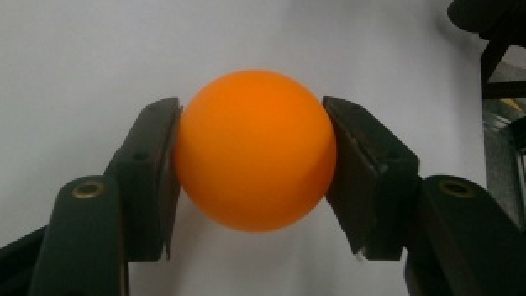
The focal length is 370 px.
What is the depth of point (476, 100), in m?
0.197
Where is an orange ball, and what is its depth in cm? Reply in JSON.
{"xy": [256, 143], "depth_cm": 6.6}
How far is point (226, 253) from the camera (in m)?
0.122
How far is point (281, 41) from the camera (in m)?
0.181
